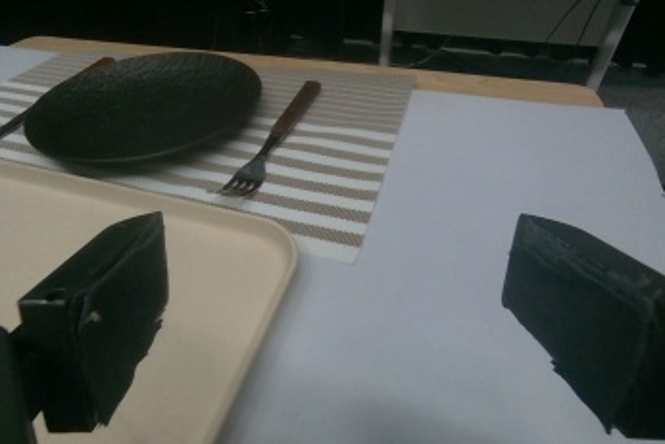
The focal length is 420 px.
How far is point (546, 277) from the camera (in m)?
0.080
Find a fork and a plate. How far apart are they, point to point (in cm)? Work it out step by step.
Fork: at (268, 141), depth ~ 34.6 cm
Plate: at (143, 102), depth ~ 40.4 cm
Offset across the image ~ 13.3 cm
Depth offset = 40.4 - 34.6 = 5.8 cm
Straight-line distance = sqrt(offset across the image**2 + depth offset**2) = sqrt(13.3**2 + 5.8**2) = 14.5 cm
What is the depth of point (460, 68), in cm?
189.1
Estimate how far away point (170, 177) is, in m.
0.321
